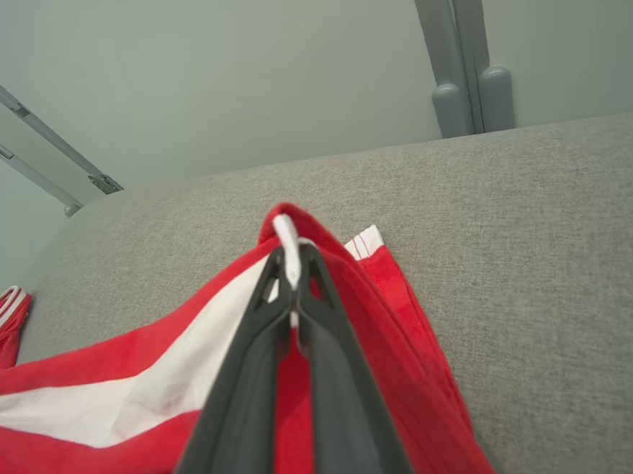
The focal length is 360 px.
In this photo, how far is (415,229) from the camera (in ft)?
0.71

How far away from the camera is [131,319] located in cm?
27.5

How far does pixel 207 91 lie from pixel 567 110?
1.666ft

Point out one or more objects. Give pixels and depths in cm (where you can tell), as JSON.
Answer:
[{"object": "pale wall", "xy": [225, 70], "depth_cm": 52.3}, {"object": "garment", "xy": [109, 395]}]

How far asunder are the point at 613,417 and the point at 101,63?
73.0 cm

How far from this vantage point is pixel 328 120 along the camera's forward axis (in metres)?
0.56

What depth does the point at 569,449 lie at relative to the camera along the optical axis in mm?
134

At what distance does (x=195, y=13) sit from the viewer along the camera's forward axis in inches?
17.87

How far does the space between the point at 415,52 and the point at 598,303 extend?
384mm

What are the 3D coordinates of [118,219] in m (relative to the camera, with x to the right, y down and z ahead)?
(-0.233, -0.021, 0.399)

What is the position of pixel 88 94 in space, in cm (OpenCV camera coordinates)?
(-43.3, -27.3, 62.9)

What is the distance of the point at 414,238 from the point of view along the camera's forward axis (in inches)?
8.33

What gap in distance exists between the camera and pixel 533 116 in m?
0.48

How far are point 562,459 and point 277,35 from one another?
0.50 metres

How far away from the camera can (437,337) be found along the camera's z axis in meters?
0.17

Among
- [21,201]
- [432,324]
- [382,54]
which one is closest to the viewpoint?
[432,324]

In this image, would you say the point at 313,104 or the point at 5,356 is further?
the point at 313,104

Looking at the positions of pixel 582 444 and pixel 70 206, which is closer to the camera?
pixel 582 444
